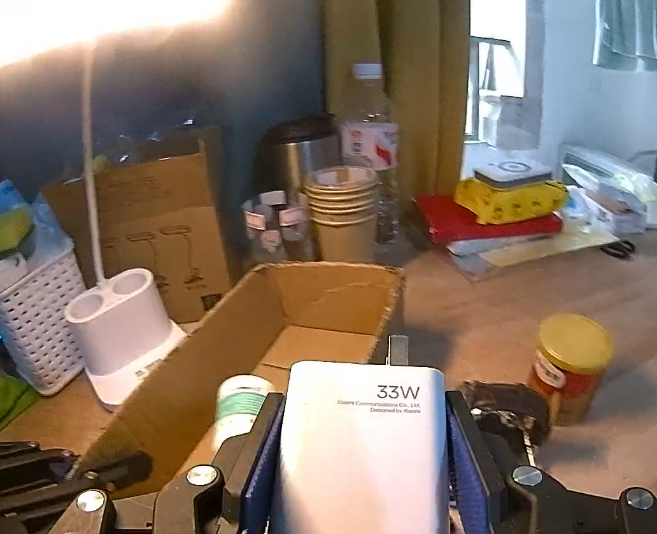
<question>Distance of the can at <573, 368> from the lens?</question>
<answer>Estimated at 20 centimeters.</answer>
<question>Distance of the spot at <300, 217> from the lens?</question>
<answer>Estimated at 36 centimeters.</answer>
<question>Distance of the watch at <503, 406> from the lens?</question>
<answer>Estimated at 20 centimeters.</answer>
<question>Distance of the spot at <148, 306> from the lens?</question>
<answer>Estimated at 32 centimeters.</answer>
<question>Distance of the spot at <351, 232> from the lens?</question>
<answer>Estimated at 38 centimeters.</answer>
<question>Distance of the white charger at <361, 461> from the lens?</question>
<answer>Estimated at 9 centimeters.</answer>
